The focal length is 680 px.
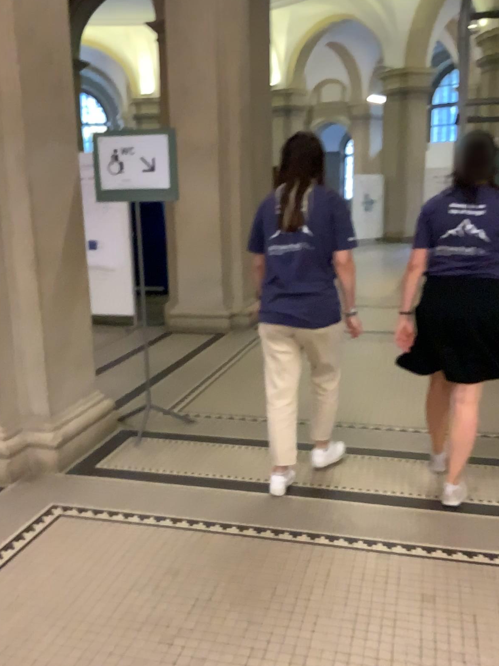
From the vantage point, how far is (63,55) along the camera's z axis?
3.82 m

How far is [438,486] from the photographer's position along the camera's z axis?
11.1ft

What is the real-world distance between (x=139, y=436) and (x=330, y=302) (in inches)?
64.6

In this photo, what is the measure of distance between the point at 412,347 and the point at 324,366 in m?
0.44

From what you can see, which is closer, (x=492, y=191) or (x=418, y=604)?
(x=418, y=604)

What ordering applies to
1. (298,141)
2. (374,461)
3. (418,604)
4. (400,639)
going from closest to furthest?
(400,639) → (418,604) → (298,141) → (374,461)

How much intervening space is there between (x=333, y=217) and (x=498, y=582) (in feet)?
5.46

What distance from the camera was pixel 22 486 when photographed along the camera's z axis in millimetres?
3495

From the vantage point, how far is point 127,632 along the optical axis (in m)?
2.29

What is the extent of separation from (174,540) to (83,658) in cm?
80

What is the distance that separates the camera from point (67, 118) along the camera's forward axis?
12.6 ft

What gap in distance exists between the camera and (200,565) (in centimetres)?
270

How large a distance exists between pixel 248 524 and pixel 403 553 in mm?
691

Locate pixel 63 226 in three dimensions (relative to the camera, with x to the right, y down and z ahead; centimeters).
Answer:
(-105, -60, 387)

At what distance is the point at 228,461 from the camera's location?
376cm

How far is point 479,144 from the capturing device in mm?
3022

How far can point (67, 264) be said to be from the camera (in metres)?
3.92

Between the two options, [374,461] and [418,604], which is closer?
[418,604]

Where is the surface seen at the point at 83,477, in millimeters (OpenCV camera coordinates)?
(-880, 762, 3587)

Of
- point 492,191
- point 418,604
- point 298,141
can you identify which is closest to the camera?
point 418,604

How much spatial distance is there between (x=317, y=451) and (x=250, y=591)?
3.86 feet

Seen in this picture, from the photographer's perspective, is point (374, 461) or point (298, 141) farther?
point (374, 461)

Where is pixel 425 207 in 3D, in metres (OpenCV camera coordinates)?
(0.81, -0.57, 3.15)
